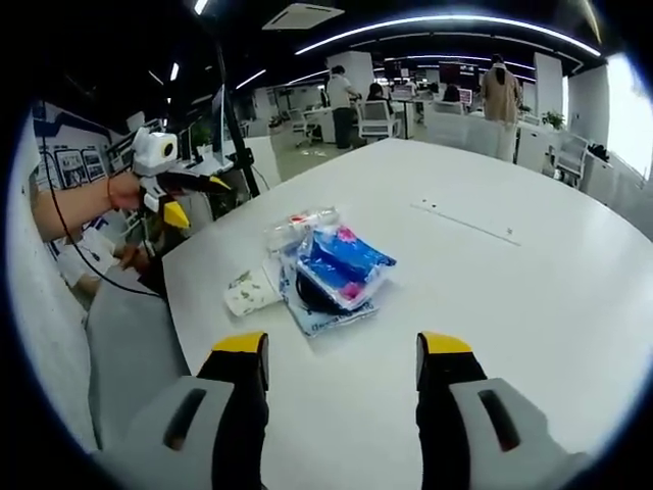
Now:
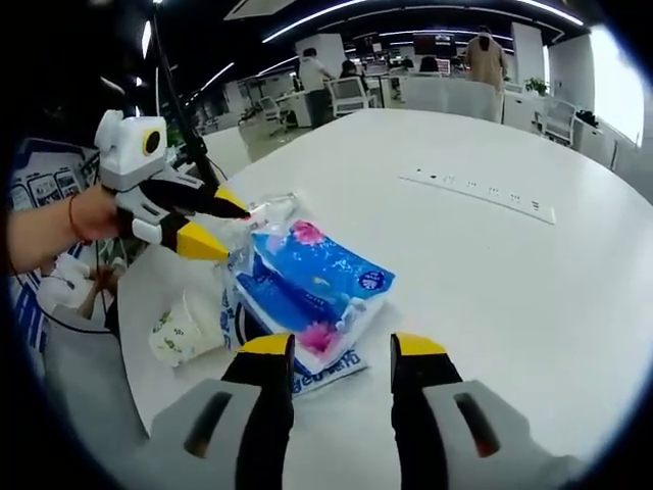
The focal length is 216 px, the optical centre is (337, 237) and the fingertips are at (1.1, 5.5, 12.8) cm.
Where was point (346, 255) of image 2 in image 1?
[370, 250]
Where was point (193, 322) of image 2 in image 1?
[267, 281]
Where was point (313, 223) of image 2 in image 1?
[350, 229]
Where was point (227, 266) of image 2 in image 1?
[284, 252]
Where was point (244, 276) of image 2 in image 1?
[304, 256]
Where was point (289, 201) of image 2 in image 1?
[332, 214]
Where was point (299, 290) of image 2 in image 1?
[344, 264]
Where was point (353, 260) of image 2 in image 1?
[374, 253]
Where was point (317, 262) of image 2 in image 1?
[354, 251]
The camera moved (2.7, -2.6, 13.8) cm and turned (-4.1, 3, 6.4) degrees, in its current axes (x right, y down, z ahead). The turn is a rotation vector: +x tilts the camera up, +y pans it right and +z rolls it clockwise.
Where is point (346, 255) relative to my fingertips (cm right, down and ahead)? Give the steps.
Same point in image 1: (370, 250)
Lens distortion: small
Corrected for the turn = (370, 250) rotated by (4.1, -3, -6.4) degrees = (359, 231)
Parallax in y = 231 − 255 = -24 px
Pixels from centre = 231 − 237 = -6 px
Depth = (focal length × move down − pixels from centre × move ahead) ÷ parallax = (216 × (-2.6) − (-6) × 13.8) ÷ (-24) = (-561.6 − (-82.8)) ÷ (-24) = -478.8 ÷ (-24) = 19.9 cm
Right of the camera = (x − centre x) × depth ÷ focal length = (346 − 337) × 19.9 ÷ 216 = 0.8 cm
Down from the camera = (y − centre y) × depth ÷ focal length = (255 − 237) × 19.9 ÷ 216 = 1.7 cm
From the fingertips = (right, down, depth) − fingertips = (0.8, 1.7, 19.9) − (1.1, 5.5, 12.8) = (-0.3, -3.8, 7.1) cm
If I closed now, would that point be between the fingertips? no
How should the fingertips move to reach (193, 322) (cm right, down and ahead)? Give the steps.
Same point in image 1: (267, 281)
Lens distortion: too large to triangulate
Depth by eye ≈ 15.6 cm
Right of the camera ≈ -13.5 cm
Down from the camera ≈ 7.9 cm
From the fingertips = (right, down, depth) − fingertips = (-13.5, 7.9, 15.6) − (1.1, 5.5, 12.8) = (-14.6, 2.4, 2.8) cm
If I closed now, would that point be between the fingertips? no
